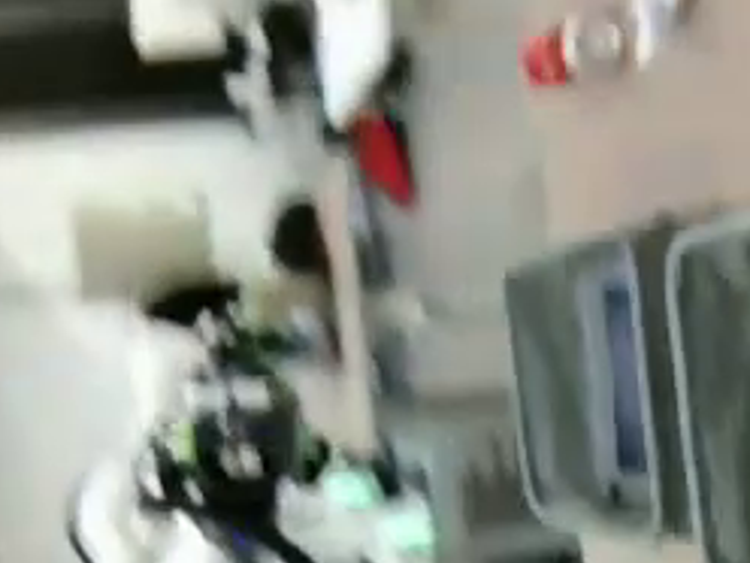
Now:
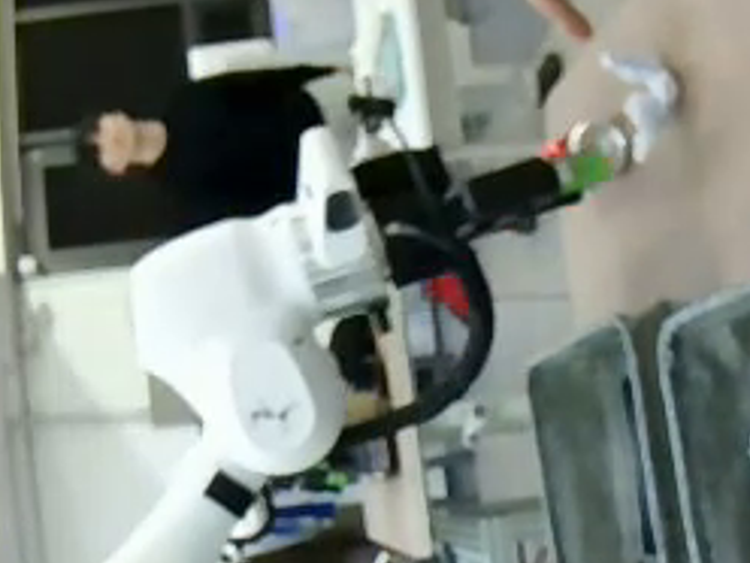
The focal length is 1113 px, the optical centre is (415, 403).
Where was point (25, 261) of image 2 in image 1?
out of view
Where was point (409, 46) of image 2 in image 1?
out of view
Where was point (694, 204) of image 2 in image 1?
[695, 113]
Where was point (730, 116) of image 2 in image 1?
[744, 26]
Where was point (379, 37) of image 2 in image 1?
out of view
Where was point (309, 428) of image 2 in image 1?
moved
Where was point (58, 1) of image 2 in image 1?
out of view
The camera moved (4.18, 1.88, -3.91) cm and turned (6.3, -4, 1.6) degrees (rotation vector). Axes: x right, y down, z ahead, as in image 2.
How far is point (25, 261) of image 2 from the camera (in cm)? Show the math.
In image 1: out of view, so can't triangulate
Estimated depth ≈ 563.4 cm
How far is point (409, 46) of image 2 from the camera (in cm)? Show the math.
In image 1: out of view, so can't triangulate
Estimated depth ≈ 186.9 cm
